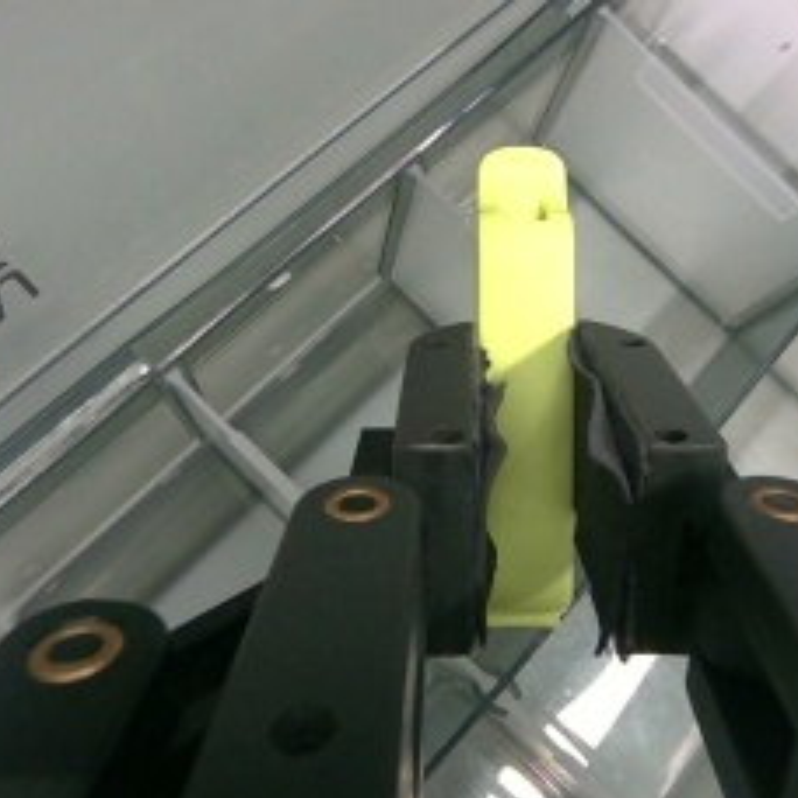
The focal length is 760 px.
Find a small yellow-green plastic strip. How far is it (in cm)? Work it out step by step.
Position in the image: (526, 236)
Endpoints: (525, 148), (525, 624)
Apparent size = 624 − 148 = 476 px
Physical size ≈ 6.2 cm
Depth = focal length × physical size ÷ apparent size = 760 × 6.2 ÷ 476 = 9.9 cm
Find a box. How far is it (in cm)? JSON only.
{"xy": [103, 218], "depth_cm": 14.3}
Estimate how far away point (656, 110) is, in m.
0.14
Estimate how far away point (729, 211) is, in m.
0.15
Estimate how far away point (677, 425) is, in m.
0.08
